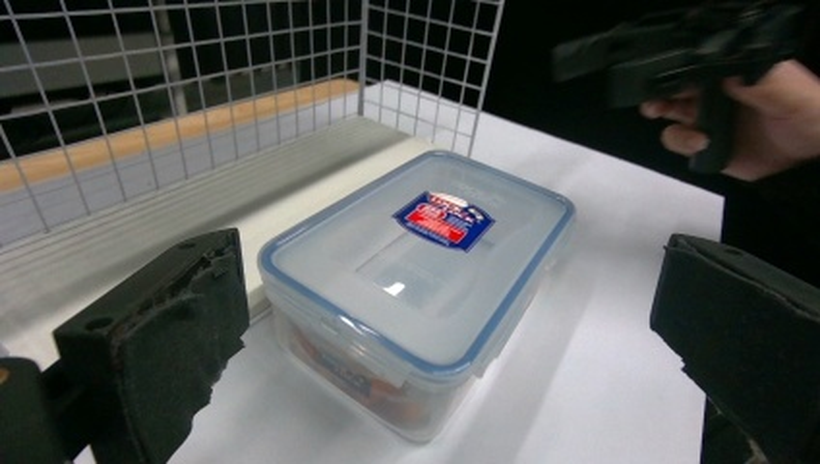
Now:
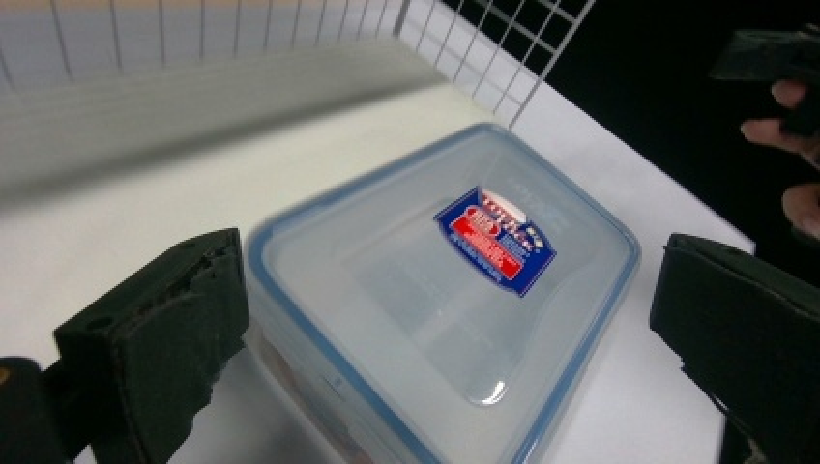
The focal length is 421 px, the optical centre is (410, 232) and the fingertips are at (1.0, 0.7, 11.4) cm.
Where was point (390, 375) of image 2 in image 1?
[371, 311]
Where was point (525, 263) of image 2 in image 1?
[468, 231]
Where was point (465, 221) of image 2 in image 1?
[417, 213]
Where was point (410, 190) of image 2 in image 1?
[374, 203]
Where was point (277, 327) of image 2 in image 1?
[287, 298]
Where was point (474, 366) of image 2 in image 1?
[434, 298]
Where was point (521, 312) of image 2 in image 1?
[468, 261]
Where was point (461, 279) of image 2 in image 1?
[417, 249]
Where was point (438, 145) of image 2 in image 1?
[392, 173]
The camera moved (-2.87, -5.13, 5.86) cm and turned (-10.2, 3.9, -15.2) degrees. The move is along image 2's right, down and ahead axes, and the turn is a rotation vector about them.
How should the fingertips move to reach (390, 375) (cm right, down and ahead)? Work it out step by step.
In image 1: (371, 311)
Lens distortion: small
Without the rotation = (371, 311) rotated by (10.2, -3.9, 15.2) degrees = (333, 220)
Disparity in y = 220 - 375 = -155 px
Pixels from centre = 220 - 232 = -12 px
Depth = (focal length * move down - pixels from centre * move ahead) / disparity = (421 * (-5.13) - (-12) * 5.86) / (-155) = (-2159.73 - (-70.32)) / (-155) = -2089.41 / (-155) = 13.5 cm
Right of the camera = (x - centre x) * depth / focal length = (390 - 410) * 13.5 / 421 = -0.6 cm
Down from the camera = (y - centre y) * depth / focal length = (375 - 232) * 13.5 / 421 = 4.6 cm
Offset = (right, down, depth) - fingertips = (-0.6, 4.6, 13.5) - (1.0, 0.7, 11.4) = (-1.6, 3.9, 2.1) cm
If I closed now, would that point be between the fingertips? no
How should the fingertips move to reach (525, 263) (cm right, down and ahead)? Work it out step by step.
In image 1: (468, 231)
Lens distortion: small
Without the rotation = (468, 231) rotated by (10.2, -3.9, 15.2) degrees = (448, 168)
Disparity in y = 168 - 263 = -95 px
Pixels from centre = 168 - 232 = -64 px
Depth = (focal length * move down - pixels from centre * move ahead) / disparity = (421 * (-5.13) - (-64) * 5.86) / (-95) = (-2159.73 - (-375.04)) / (-95) = -1784.69 / (-95) = 18.8 cm
Right of the camera = (x - centre x) * depth / focal length = (525 - 410) * 18.8 / 421 = 5.1 cm
Down from the camera = (y - centre y) * depth / focal length = (263 - 232) * 18.8 / 421 = 1.4 cm
Offset = (right, down, depth) - fingertips = (5.1, 1.4, 18.8) - (1.0, 0.7, 11.4) = (4.1, 0.7, 7.4) cm
If I closed now, would that point be between the fingertips? no
